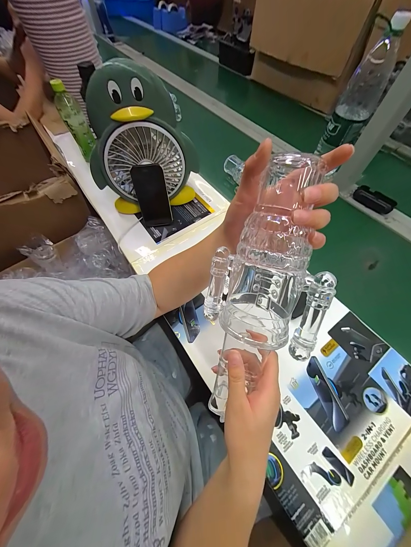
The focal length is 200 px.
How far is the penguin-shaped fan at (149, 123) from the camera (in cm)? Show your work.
Opposite edges: (134, 62), (134, 205)
Actual size ≈ 34.4 cm
Apparent size = 205 − 62 = 143 px
Depth = focal length × actual size ÷ apparent size = 200 × 34.4 ÷ 143 = 48.1 cm
